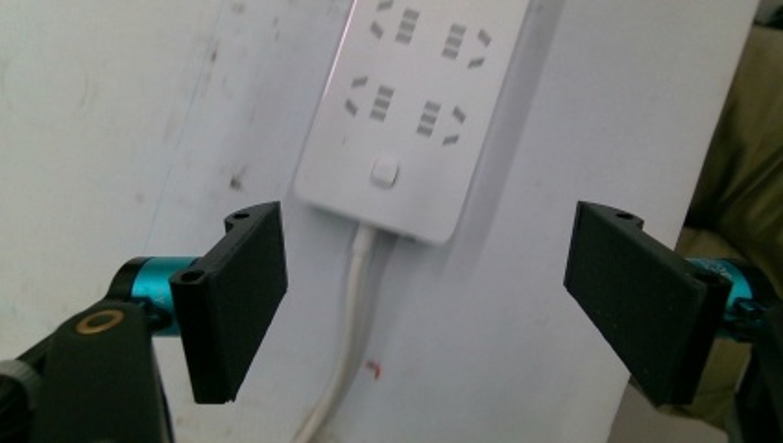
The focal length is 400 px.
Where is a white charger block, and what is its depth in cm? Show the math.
Pixel: (397, 131)
Edges: (331, 74), (487, 125)
Apparent size = sqrt((487 - 331)**2 + (125 - 74)**2) = 164 px
Real size ~ 8.4 cm
Distance = focal length * real size / apparent size = 400 * 8.4 / 164 = 20.5 cm
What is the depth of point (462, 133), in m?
0.21
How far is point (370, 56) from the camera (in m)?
0.20
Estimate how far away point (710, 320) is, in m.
0.07
